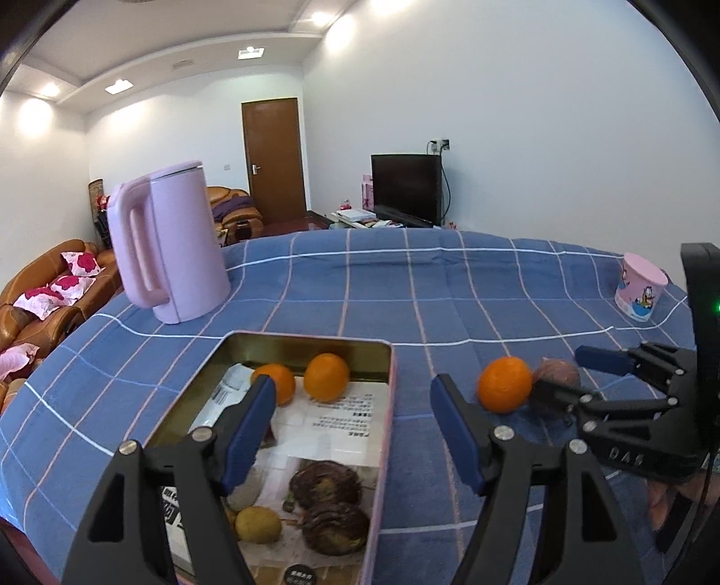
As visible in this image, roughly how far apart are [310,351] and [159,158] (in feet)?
14.207

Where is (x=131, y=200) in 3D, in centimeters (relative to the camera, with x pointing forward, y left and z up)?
(21.8, 24.9, 12.1)

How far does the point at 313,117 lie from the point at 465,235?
3.821 metres

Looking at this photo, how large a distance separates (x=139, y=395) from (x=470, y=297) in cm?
41.6

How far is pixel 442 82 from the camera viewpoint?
3.944 feet

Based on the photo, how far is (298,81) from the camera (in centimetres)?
316.0

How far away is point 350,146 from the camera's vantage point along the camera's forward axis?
251.3 centimetres

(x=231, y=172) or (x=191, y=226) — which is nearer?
(x=191, y=226)

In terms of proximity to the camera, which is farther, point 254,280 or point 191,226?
point 254,280

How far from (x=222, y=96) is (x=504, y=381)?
4.571 meters

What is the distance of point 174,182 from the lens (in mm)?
263

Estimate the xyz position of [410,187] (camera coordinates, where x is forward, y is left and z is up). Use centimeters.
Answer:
(165.4, -37.7, 78.5)

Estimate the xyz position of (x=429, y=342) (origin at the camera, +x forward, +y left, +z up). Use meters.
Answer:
(0.276, -0.080, -0.036)

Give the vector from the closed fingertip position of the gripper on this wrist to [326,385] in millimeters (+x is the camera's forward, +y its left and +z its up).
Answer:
(73, 20, -24)

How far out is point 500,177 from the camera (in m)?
1.160

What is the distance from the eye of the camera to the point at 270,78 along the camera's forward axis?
2965 millimetres

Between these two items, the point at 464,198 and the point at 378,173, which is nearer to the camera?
the point at 464,198

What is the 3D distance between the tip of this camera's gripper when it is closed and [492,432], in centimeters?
7.4

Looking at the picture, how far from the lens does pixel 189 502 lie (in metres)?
0.044

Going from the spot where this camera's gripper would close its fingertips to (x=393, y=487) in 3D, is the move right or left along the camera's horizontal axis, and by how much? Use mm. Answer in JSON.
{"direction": "right", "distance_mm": 26}

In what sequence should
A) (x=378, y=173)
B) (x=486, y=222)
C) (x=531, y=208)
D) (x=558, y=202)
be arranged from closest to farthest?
1. (x=558, y=202)
2. (x=531, y=208)
3. (x=486, y=222)
4. (x=378, y=173)

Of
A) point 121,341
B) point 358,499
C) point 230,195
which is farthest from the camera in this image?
point 230,195

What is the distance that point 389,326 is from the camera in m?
0.305

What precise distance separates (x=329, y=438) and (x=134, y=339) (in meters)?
0.314

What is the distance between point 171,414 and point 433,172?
164.7 cm

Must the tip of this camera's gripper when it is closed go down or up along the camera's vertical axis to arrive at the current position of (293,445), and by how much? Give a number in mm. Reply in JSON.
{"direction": "down", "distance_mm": 65}

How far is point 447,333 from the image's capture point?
0.286 meters
